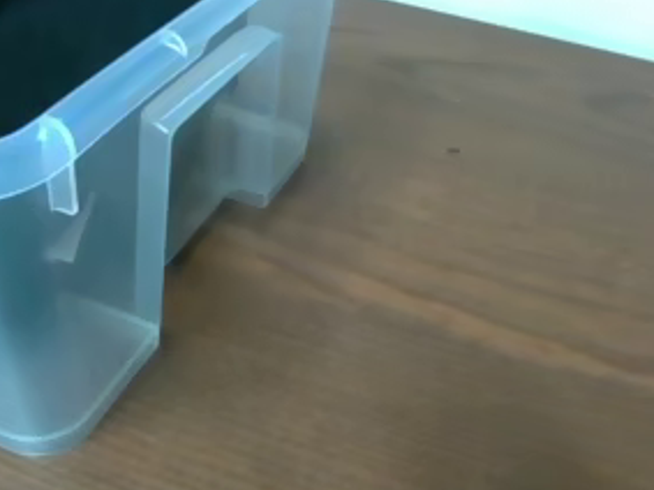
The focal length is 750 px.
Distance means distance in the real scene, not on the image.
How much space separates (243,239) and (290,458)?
0.128 metres

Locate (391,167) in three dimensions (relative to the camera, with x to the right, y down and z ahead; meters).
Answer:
(0.037, -0.043, 0.424)

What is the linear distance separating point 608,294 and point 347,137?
0.175 meters

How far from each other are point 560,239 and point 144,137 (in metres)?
0.230

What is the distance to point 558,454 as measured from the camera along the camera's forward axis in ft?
0.917

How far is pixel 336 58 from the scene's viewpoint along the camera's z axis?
1.717 ft

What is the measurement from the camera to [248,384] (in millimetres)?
296

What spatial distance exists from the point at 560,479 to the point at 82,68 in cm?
23.4

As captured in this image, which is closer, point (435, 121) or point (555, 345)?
point (555, 345)

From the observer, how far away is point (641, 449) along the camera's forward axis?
28.4cm

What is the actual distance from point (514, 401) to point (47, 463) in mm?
179

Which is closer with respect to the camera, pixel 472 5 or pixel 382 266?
pixel 382 266

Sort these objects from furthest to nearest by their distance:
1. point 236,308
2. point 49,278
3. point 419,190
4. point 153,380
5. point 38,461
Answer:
point 419,190 → point 236,308 → point 153,380 → point 38,461 → point 49,278

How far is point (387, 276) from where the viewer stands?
353 mm

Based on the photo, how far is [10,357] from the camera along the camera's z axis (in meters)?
0.223

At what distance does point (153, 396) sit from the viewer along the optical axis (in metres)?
0.289

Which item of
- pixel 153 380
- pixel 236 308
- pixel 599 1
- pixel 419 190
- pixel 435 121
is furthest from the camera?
pixel 599 1

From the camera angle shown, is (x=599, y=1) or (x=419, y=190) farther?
(x=599, y=1)

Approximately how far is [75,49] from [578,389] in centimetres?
24.2

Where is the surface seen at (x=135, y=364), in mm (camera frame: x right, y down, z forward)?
(-75, 47, 293)

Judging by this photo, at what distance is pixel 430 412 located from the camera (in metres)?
0.292

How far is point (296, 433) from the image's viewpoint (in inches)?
11.02

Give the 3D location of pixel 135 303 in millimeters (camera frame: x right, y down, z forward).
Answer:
(-74, 23, 291)
